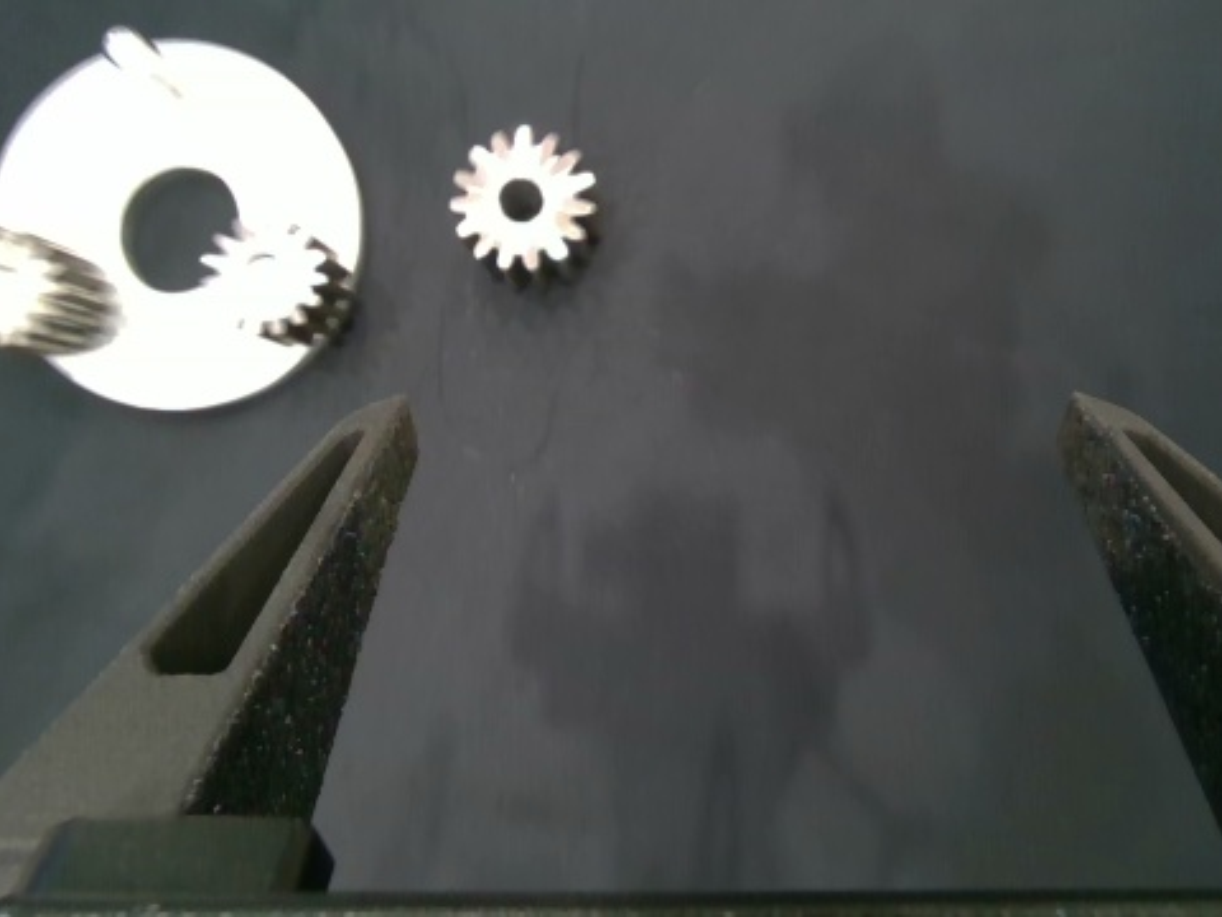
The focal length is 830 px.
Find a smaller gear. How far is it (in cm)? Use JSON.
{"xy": [278, 276], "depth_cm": 28.2}
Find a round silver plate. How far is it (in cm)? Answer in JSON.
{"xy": [187, 105], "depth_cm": 31.1}
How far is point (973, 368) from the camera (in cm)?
30.9
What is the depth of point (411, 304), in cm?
31.4
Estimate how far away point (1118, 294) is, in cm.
30.9
